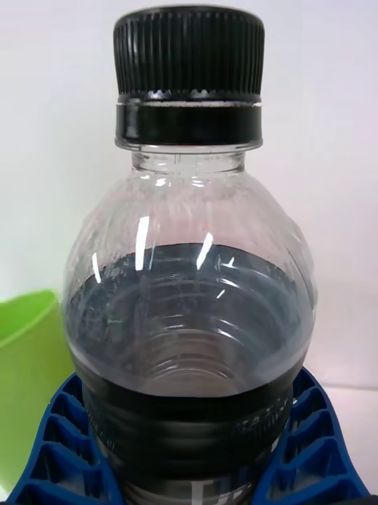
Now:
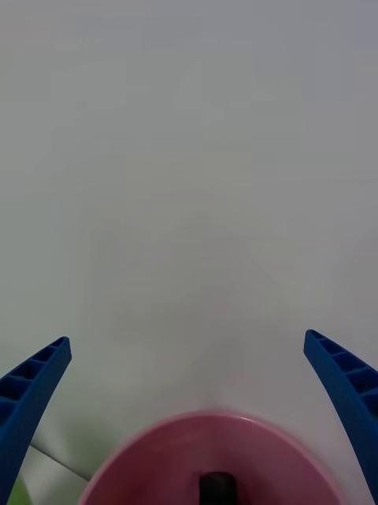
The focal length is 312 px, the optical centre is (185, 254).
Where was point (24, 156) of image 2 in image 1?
[24, 127]
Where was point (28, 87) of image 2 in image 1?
[18, 85]
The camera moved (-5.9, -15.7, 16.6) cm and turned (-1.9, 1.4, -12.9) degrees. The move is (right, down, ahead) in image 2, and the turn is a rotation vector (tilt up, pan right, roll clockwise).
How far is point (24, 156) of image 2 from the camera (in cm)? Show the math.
Match in image 1: (24, 127)
Lens distortion: small
Without the rotation = (24, 127) rotated by (1.9, -1.4, 12.9) degrees = (46, 78)
Shift in y = 78 - 156 = -78 px
Pixels from centre = 78 - 254 = -176 px
Depth = (focal length * move down - pixels from centre * move ahead) / shift = (312 * (-15.7) - (-176) * 16.6) / (-78) = (-4898.4 - (-2921.6)) / (-78) = -1976.8 / (-78) = 25.3 cm
